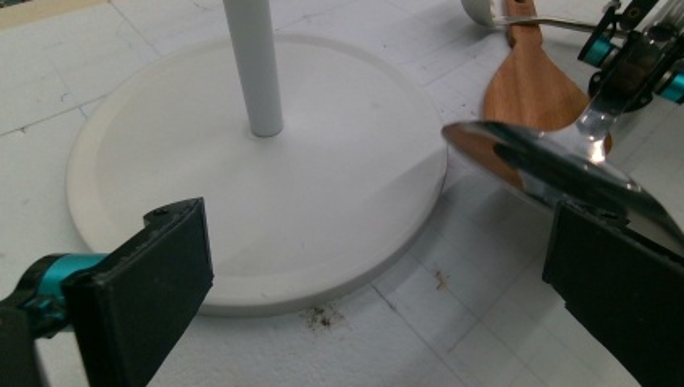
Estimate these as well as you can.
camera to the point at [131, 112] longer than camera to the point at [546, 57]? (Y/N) N
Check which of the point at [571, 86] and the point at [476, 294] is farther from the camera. the point at [571, 86]
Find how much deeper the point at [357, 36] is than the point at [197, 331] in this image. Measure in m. 0.140 metres
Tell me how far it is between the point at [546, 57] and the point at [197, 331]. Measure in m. 0.293 metres
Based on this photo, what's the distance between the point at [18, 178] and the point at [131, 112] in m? 0.068 metres
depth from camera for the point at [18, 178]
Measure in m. 0.190 metres
